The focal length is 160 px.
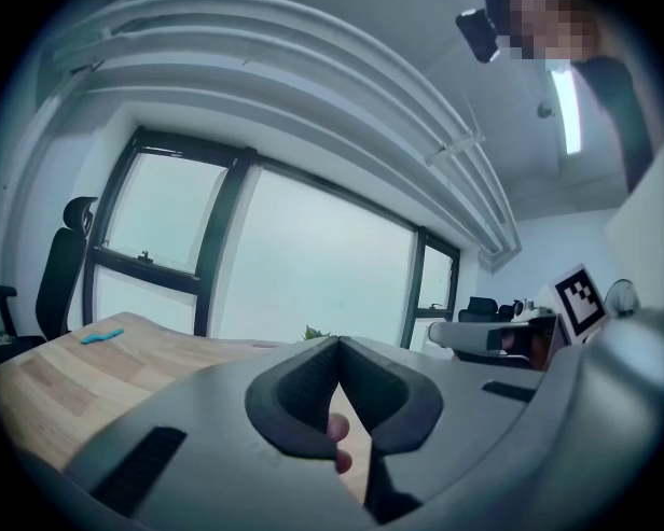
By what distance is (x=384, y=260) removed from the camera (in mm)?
1400

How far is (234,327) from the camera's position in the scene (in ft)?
2.96

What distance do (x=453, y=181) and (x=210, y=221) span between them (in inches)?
66.56

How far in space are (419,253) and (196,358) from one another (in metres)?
1.77

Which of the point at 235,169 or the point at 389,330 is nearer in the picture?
the point at 235,169

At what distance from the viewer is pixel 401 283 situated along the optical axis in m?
1.50

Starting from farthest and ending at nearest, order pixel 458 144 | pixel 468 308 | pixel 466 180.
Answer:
pixel 468 308 > pixel 466 180 > pixel 458 144

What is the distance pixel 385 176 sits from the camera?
97.5 centimetres

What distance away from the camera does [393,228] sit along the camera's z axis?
145.2 centimetres

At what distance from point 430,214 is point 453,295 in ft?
4.13

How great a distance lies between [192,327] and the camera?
0.73 meters

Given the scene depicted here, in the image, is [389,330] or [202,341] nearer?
[202,341]

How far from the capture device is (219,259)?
804 mm

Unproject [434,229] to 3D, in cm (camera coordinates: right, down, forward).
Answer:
(106.8, -36.4, 150.0)

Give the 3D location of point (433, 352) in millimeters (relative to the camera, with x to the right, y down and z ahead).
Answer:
(751, 653, 1013)

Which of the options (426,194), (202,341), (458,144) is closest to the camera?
(202,341)

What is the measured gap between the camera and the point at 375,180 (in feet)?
3.21

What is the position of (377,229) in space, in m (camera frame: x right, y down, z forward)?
(0.399, -0.310, 1.366)

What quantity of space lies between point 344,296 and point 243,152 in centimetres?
122.2

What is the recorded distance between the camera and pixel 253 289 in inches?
37.76

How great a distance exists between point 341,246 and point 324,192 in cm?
42.6

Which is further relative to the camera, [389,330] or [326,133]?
[389,330]

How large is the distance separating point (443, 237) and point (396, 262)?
752mm
